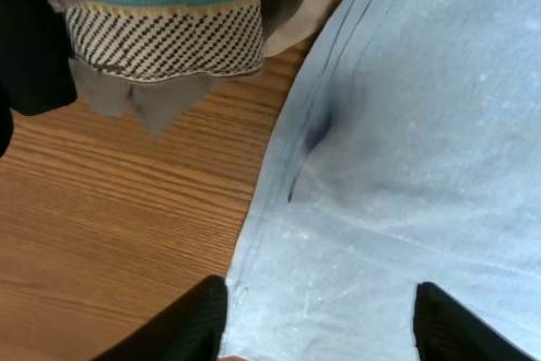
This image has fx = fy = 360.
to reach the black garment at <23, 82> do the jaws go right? No
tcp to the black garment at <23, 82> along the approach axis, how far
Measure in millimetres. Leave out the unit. 23
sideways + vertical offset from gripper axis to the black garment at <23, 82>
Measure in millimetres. 79 left, 52 up
